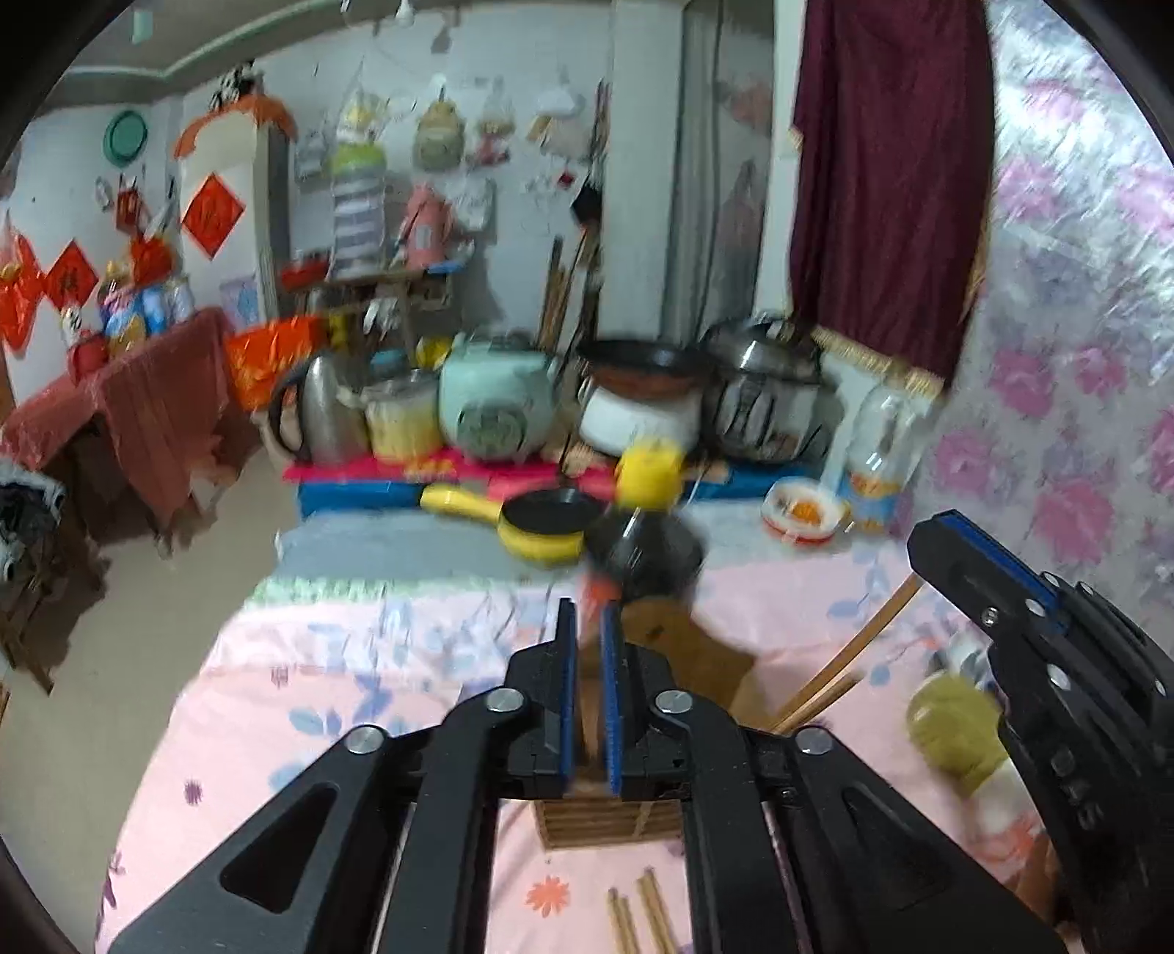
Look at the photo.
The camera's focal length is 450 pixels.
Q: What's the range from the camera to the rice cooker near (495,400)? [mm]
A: 726 mm.
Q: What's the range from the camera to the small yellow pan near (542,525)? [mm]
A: 596 mm.
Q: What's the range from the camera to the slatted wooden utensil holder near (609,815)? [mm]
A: 234 mm.
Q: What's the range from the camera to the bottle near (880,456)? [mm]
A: 600 mm.
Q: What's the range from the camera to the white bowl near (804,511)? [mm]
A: 622 mm.
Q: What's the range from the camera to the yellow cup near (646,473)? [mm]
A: 233 mm.
